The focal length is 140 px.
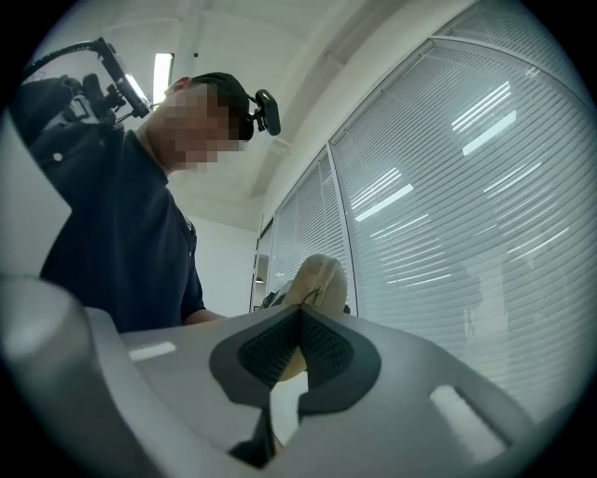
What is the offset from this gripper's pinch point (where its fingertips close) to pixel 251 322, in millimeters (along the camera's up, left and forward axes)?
(1, 22, -32)

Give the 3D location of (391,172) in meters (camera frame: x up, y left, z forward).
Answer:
(0.282, -0.408, 0.528)

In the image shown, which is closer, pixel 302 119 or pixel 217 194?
pixel 302 119

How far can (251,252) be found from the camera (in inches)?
98.22

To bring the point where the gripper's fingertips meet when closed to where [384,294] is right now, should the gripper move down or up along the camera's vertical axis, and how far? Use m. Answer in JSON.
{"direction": "down", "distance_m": 0.156}

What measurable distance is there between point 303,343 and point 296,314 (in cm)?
2.6

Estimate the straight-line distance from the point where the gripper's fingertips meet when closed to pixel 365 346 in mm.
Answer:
66

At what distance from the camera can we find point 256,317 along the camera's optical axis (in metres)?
0.080

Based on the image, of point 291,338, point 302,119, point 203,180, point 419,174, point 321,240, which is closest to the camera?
point 291,338

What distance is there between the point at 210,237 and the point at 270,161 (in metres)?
1.782

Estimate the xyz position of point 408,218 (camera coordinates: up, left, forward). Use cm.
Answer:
(6.0, -39.0, 42.9)

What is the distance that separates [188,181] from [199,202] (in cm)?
51.8

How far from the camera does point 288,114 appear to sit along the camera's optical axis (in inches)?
69.70

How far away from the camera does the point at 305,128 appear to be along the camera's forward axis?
178.9cm

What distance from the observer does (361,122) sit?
0.782 metres

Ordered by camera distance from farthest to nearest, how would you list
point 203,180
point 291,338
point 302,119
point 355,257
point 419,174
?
1. point 203,180
2. point 302,119
3. point 355,257
4. point 419,174
5. point 291,338

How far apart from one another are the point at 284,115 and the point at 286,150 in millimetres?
592

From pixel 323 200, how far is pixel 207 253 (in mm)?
2250

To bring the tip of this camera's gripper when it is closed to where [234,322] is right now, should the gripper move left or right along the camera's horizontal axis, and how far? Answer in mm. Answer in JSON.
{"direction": "left", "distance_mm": 32}

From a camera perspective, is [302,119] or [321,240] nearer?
[321,240]

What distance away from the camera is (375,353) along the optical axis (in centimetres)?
4.8

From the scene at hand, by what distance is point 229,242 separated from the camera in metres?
2.429

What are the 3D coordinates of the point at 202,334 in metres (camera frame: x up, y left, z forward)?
(-0.051, 0.049, 0.055)

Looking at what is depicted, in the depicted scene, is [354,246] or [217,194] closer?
[354,246]

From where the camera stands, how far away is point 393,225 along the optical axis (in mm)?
480

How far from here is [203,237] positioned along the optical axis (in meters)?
2.288

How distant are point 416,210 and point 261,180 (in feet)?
9.135
